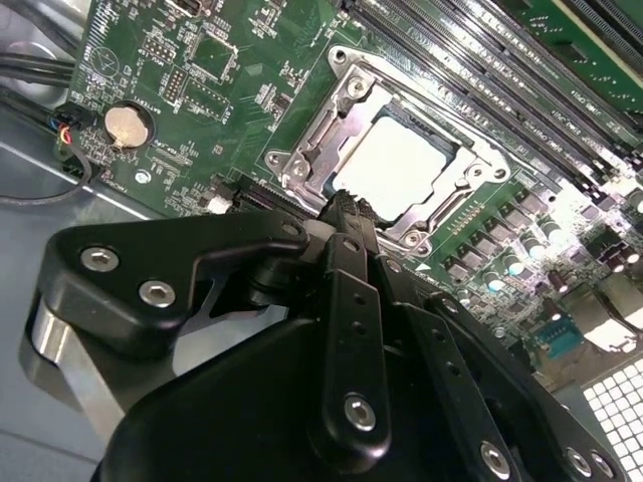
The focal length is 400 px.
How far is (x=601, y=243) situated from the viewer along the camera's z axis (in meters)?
0.21

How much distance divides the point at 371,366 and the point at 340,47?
136 millimetres

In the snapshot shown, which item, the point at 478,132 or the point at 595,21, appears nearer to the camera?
the point at 595,21

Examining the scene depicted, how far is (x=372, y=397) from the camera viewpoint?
67 millimetres

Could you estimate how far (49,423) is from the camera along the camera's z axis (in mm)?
124

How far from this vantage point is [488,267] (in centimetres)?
22.4

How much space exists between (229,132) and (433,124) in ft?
0.31

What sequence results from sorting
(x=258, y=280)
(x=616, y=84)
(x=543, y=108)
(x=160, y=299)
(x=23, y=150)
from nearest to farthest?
(x=160, y=299), (x=258, y=280), (x=616, y=84), (x=543, y=108), (x=23, y=150)

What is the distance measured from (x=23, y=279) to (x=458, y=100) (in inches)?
7.51

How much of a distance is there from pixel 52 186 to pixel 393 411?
0.19 meters

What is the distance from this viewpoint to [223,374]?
0.07m

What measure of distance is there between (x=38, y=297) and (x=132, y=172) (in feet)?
0.48

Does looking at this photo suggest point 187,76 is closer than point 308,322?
No

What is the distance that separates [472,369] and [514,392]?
1.1 cm

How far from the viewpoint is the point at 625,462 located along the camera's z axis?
19.1cm

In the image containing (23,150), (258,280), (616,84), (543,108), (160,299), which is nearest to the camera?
(160,299)

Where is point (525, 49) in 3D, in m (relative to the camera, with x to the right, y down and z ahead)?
(0.082, -0.076, 0.157)

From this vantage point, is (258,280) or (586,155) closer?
(258,280)

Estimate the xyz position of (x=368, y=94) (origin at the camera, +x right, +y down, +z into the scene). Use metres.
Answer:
(0.021, -0.061, 0.169)

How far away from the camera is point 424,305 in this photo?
0.388 feet

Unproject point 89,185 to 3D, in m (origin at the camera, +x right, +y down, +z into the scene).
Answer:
(-0.118, -0.028, 0.203)

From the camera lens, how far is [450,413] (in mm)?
70

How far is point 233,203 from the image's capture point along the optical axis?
0.20 metres
